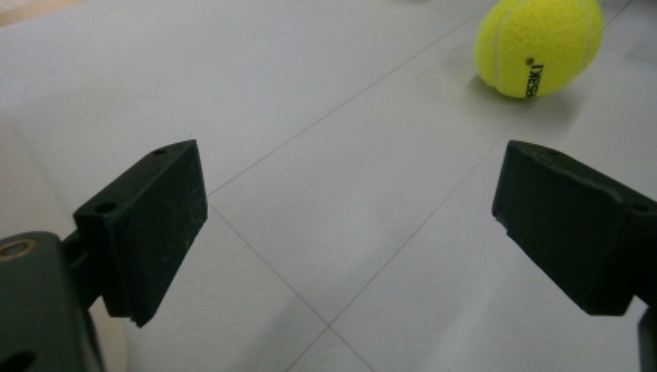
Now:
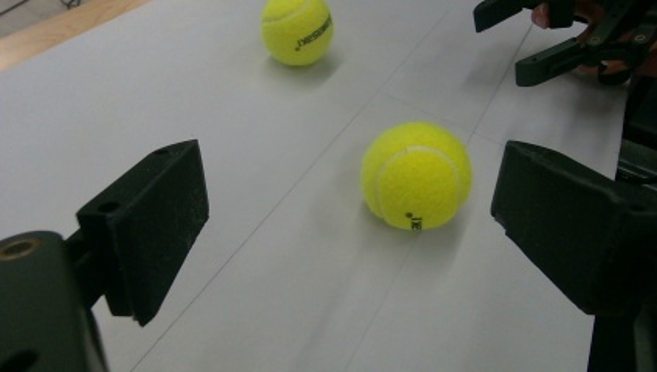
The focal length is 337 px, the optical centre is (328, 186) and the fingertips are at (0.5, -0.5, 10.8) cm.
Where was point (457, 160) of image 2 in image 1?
[591, 6]
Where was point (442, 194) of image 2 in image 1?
[571, 36]
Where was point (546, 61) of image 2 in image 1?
out of view
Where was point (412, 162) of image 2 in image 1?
[542, 3]
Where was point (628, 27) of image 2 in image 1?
out of view
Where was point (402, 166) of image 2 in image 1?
[530, 7]
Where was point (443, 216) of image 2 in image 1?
[567, 66]
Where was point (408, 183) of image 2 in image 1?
[535, 23]
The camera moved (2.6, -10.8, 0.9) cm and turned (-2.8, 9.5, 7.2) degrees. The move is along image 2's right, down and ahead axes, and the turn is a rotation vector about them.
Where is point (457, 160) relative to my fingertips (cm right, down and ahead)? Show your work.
Same point in image 1: (591, 6)
Lens distortion: small
Without the rotation = (591, 6) rotated by (2.8, -9.5, -7.2) degrees = (494, -22)
Shift in y = -22 − 160 = -182 px
Pixels from centre = -22 − 186 = -208 px
Depth = (focal length × move down − pixels from centre × move ahead) / shift = (337 × (-10.8) − (-208) × 0.9) / (-182) = (-3639.6 − (-187.2)) / (-182) = -3452.4 / (-182) = 19.0 cm
Right of the camera = (x − centre x) × depth / focal length = (457 − 328) × 19.0 / 337 = 7.3 cm
Down from the camera = (y − centre y) × depth / focal length = (160 − 186) × 19.0 / 337 = -1.5 cm
From the fingertips = (right, down, depth) − fingertips = (7.3, -1.5, 19.0) − (0.5, -0.5, 10.8) = (6.8, -1.0, 8.2) cm
Would the fingertips close on that exact spot? no
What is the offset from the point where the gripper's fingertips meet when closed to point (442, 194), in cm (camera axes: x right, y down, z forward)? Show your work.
Same point in image 1: (571, 36)
Lens distortion: small
Without the rotation = (571, 36) rotated by (2.8, -9.5, -7.2) degrees = (480, 7)
Shift in y = 7 − 194 = -187 px
Pixels from centre = 7 − 186 = -179 px
Depth = (focal length × move down − pixels from centre × move ahead) / shift = (337 × (-10.8) − (-179) × 0.9) / (-187) = (-3639.6 − (-161.1)) / (-187) = -3478.5 / (-187) = 18.6 cm
Right of the camera = (x − centre x) × depth / focal length = (442 − 328) × 18.6 / 337 = 6.3 cm
Down from the camera = (y − centre y) × depth / focal length = (194 − 186) × 18.6 / 337 = 0.4 cm
From the fingertips = (right, down, depth) − fingertips = (6.3, 0.4, 18.6) − (0.5, -0.5, 10.8) = (5.8, 0.9, 7.8) cm
Would the fingertips close on that exact spot? no
